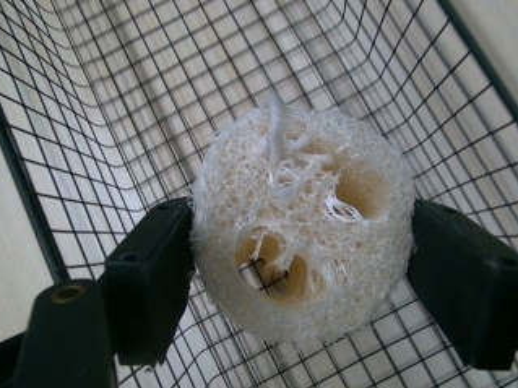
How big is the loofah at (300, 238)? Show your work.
Real span ≈ 5.7 cm
Edge pixels: (297, 339), (306, 112)
Apparent span = √((306 − 297)² + (339 − 112)²) = 227 px
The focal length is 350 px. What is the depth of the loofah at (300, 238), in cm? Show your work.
Distance from the camera = focal length × real span ÷ apparent span = 350 × 5.7 ÷ 227 = 8.8 cm
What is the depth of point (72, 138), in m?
0.18
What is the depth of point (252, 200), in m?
0.09
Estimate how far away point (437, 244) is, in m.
0.08
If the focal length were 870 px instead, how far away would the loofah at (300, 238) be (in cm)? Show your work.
Distance from the camera = focal length × real span ÷ apparent span = 870 × 5.7 ÷ 227 = 21.8 cm
